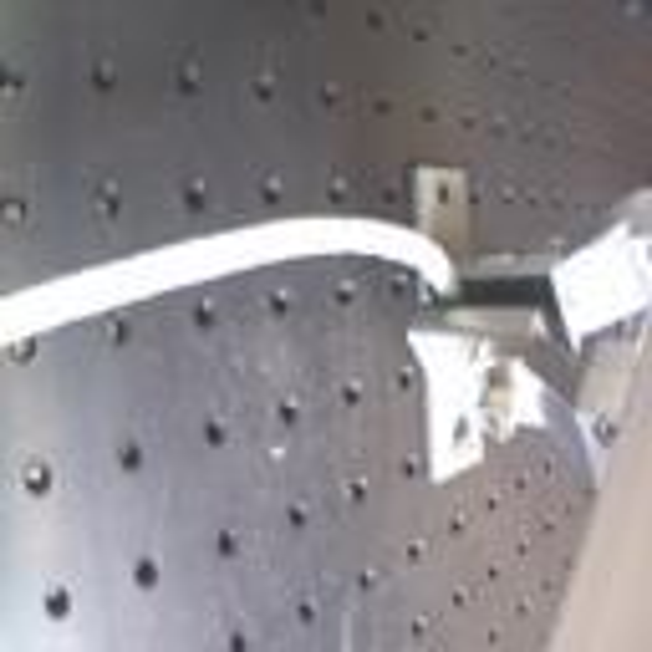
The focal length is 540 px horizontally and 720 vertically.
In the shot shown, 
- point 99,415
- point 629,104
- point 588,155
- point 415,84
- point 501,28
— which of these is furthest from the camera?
point 629,104

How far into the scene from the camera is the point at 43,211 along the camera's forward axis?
119 millimetres

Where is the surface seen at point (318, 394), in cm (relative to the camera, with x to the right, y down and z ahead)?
(-0.1, 1.5, 16.8)

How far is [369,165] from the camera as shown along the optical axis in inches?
7.16

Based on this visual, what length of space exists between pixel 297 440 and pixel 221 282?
0.043m

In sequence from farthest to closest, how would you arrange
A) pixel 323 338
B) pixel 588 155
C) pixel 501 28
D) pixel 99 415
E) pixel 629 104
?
1. pixel 629 104
2. pixel 588 155
3. pixel 501 28
4. pixel 323 338
5. pixel 99 415

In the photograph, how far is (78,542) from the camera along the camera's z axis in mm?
123

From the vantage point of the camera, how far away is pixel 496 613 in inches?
8.96

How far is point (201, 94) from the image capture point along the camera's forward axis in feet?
0.474

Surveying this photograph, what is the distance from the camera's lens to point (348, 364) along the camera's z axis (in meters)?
0.175

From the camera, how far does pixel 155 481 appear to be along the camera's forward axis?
0.136 m

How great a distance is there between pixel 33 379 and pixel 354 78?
125mm

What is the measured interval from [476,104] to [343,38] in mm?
74

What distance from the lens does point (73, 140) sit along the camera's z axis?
0.404 feet

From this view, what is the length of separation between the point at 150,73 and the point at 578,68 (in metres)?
0.258

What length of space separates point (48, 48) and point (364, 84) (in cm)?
10.5

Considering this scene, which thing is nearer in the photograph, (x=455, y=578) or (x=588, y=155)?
(x=455, y=578)

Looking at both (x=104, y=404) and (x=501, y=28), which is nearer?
(x=104, y=404)

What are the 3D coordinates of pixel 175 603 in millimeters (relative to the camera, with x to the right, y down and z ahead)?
(-40, 56, 138)

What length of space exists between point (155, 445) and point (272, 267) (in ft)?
0.169

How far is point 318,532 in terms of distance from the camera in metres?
0.167

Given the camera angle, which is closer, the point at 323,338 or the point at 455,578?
the point at 323,338

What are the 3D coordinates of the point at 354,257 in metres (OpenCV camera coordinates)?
(0.010, -0.018, 0.177)
